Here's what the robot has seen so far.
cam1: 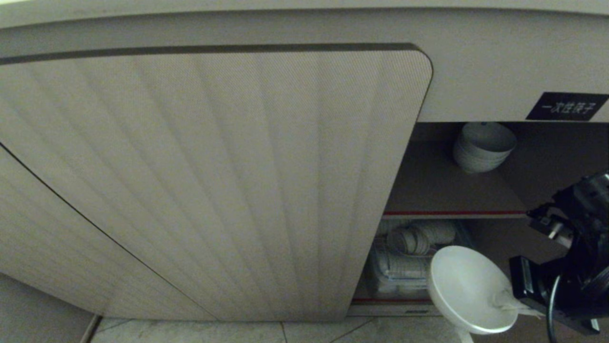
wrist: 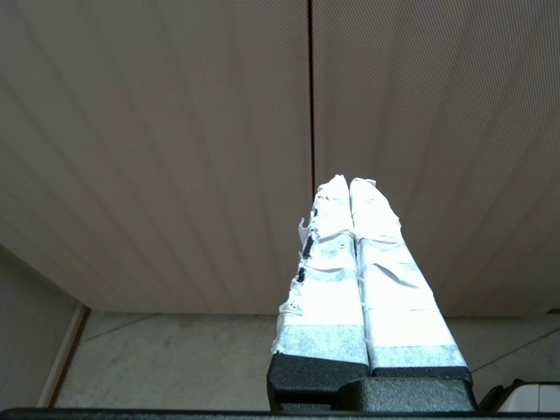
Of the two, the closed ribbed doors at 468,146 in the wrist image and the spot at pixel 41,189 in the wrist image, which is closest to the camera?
closed ribbed doors at 468,146 in the wrist image
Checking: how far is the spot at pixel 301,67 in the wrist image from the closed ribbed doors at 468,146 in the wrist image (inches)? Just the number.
6.4
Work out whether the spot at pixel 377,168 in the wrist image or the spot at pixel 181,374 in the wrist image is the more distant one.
spot at pixel 181,374 in the wrist image
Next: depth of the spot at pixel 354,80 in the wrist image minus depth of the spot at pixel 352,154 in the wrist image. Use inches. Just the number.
-2.5
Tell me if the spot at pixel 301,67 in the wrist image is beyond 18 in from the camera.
No.
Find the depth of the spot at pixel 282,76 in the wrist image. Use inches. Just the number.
10.9
